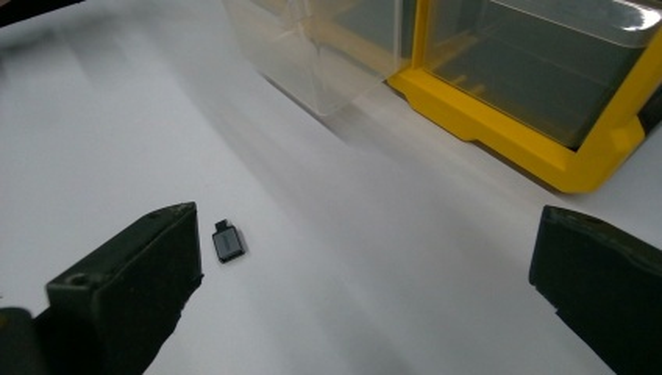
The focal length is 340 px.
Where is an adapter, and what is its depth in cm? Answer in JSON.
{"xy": [228, 241], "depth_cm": 19.7}
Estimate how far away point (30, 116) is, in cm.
30.7
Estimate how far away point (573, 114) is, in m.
0.171
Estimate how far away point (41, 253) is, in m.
0.213
